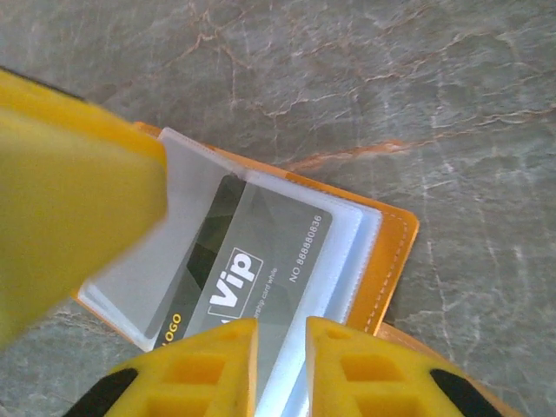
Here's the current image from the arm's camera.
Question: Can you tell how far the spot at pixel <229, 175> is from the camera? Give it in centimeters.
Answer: 15.1

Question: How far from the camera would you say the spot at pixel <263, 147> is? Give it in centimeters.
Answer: 16.1

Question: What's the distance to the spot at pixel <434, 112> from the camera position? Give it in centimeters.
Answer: 13.1

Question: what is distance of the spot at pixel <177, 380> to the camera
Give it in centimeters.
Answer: 6.9

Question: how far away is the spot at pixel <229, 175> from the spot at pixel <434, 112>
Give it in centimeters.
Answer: 8.8

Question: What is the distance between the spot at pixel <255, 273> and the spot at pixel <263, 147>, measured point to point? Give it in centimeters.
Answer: 6.1

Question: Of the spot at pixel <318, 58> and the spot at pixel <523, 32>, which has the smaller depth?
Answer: spot at pixel <523, 32>

